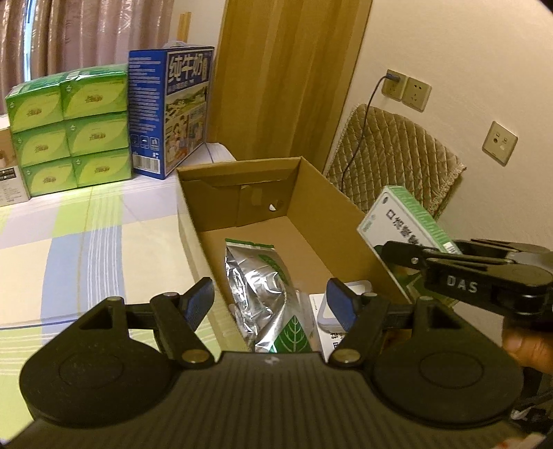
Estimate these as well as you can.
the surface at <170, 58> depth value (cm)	37.3
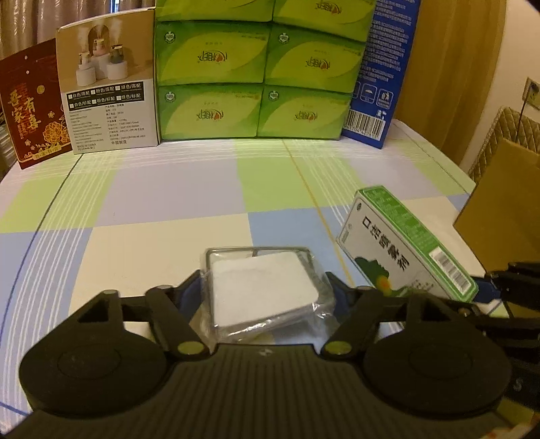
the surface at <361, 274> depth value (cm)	18.7
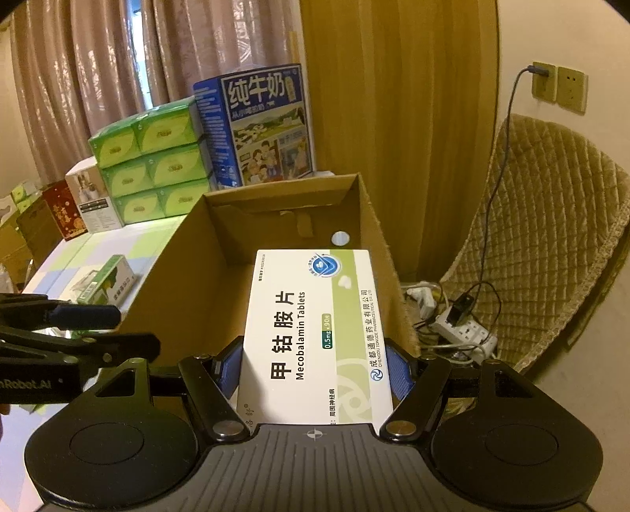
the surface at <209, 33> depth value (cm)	100.6
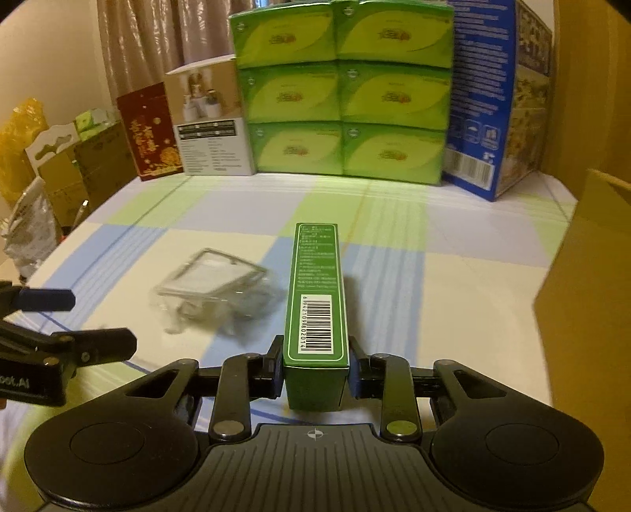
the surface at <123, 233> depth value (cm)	32.8
